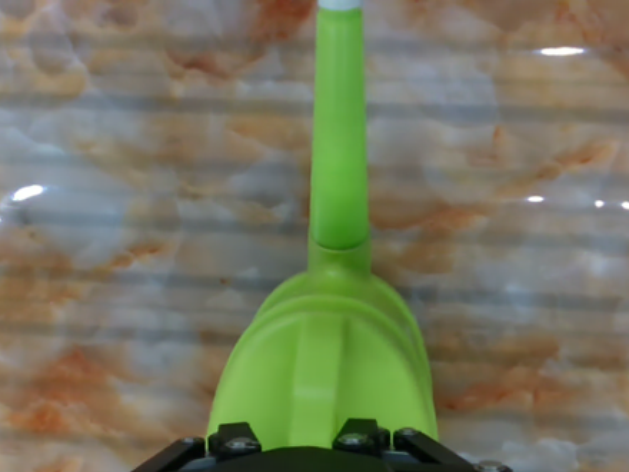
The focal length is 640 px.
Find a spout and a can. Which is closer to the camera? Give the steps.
Spout: pixel (338, 143), depth ~ 32.7 cm
Can: pixel (323, 356), depth ~ 28.1 cm
Depths: 28.1 < 32.7
Closer to the camera: can
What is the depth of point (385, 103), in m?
0.422
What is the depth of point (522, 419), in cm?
43.7
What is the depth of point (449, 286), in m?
0.432
